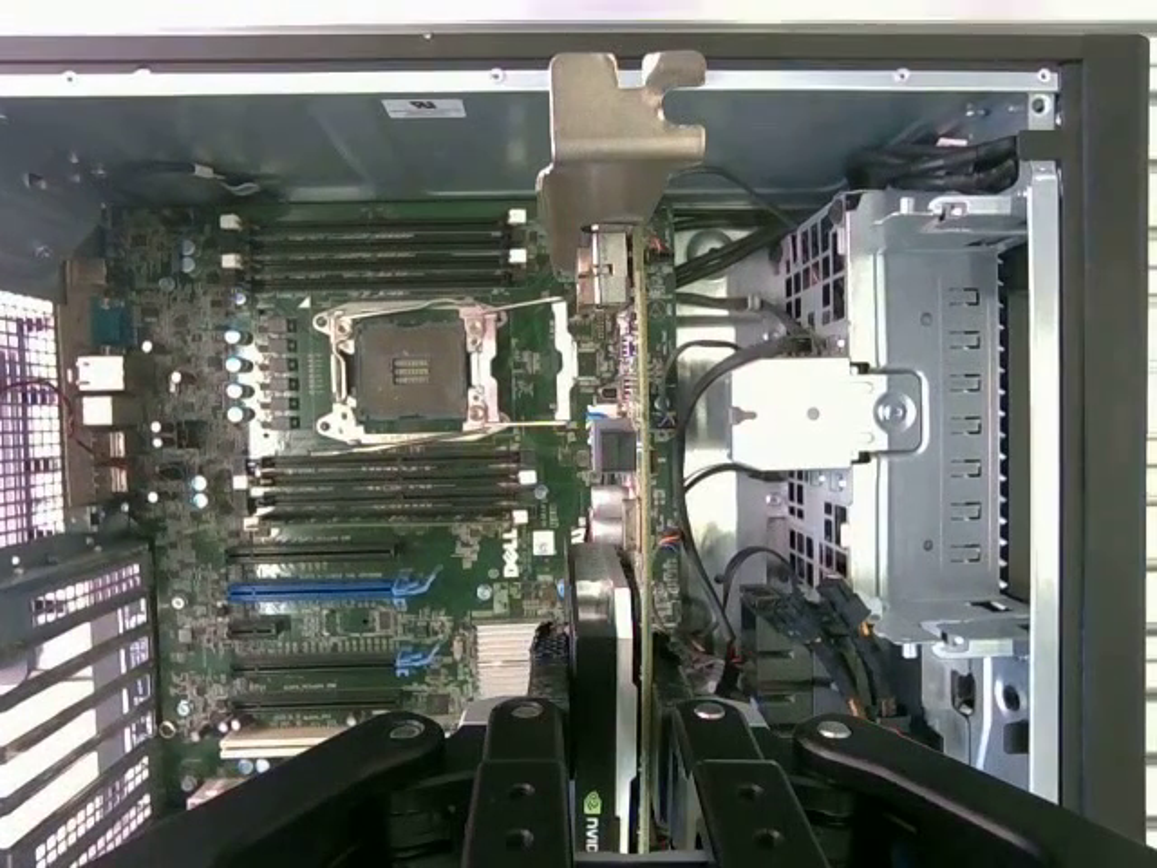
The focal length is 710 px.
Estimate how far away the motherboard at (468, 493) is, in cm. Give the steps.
Actual size: about 29.0 cm
Endpoints: (132, 507), (669, 486)
Size in the image = sqrt((669 - 132)^2 + (507 - 486)^2) = 537 px
Depth = focal length * actual size / size in the image = 710 * 29.0 / 537 = 38.3 cm
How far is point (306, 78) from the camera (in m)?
0.23
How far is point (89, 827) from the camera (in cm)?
32.4
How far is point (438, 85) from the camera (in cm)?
23.4
